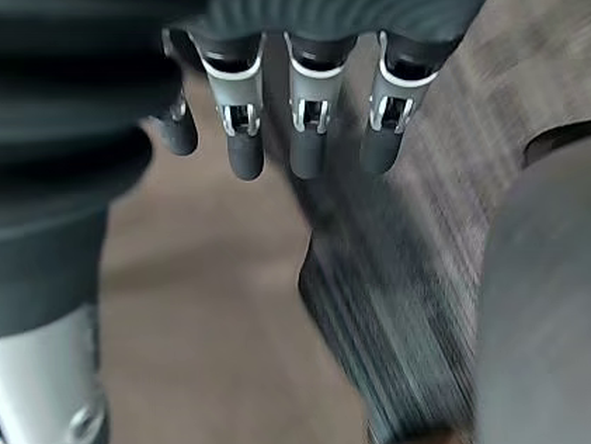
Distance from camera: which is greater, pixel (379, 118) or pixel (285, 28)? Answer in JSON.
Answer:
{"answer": "pixel (379, 118)"}
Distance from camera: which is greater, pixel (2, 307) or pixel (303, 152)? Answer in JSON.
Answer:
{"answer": "pixel (303, 152)"}
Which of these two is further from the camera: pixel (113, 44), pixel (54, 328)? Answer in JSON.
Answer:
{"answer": "pixel (54, 328)"}
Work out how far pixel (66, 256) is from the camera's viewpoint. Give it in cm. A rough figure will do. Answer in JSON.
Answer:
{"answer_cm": 7}
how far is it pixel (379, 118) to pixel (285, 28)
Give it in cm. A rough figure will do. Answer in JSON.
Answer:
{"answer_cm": 8}
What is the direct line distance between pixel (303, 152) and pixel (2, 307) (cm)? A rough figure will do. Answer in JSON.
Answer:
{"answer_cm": 14}
